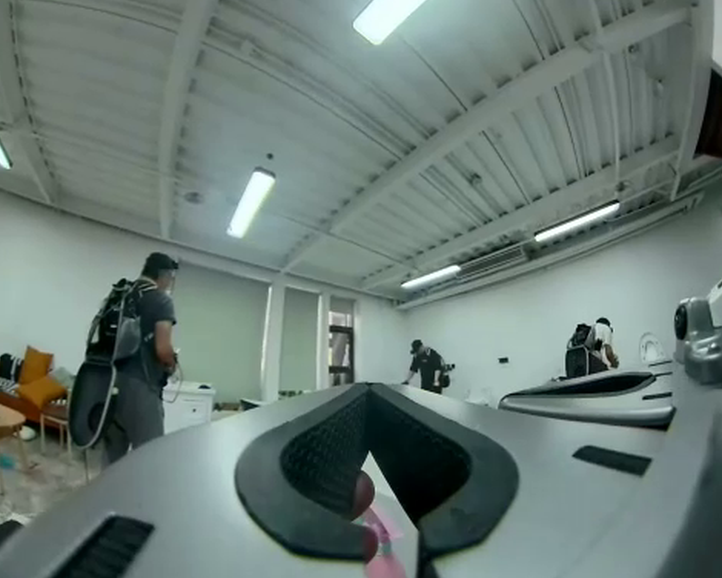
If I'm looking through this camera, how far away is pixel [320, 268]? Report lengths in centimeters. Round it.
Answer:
430 centimeters
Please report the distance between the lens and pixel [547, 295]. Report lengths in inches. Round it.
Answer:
131 inches
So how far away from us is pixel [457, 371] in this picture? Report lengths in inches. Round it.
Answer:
175 inches
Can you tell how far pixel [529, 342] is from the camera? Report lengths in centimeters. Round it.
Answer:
346 centimeters
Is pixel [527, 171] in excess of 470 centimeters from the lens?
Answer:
no
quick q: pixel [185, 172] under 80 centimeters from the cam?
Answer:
no
